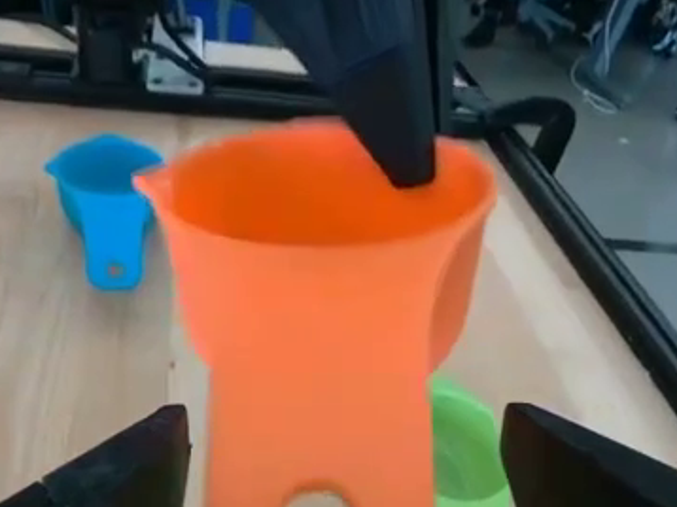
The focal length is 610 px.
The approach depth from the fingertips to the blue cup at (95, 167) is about 32.5 cm.
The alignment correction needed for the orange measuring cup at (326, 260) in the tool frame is 0.3 cm left and 2.9 cm up.
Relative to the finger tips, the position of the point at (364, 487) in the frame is lower.
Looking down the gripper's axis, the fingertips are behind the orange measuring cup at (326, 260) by 0.8 cm.
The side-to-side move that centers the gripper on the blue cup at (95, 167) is 13.8 cm left.
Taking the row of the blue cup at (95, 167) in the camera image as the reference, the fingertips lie below it.
